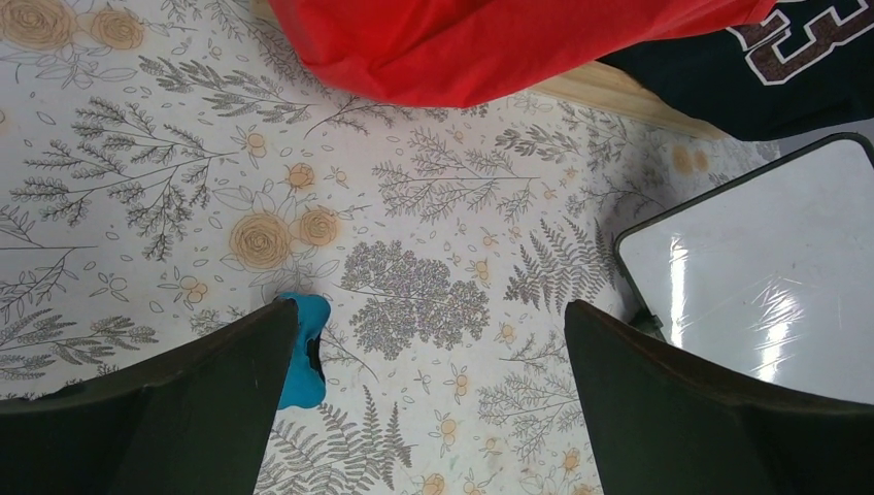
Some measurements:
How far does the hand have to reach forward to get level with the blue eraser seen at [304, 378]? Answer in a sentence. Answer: The gripper's remaining advance to be level with the blue eraser seen at [304, 378] is 3.5 centimetres.
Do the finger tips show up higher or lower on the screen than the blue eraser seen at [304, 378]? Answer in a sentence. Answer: In the picture, the finger tips appear higher than the blue eraser seen at [304, 378].
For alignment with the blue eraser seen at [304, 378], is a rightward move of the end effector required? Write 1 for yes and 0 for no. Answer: 0
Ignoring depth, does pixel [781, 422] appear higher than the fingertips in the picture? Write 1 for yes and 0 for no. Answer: 0.
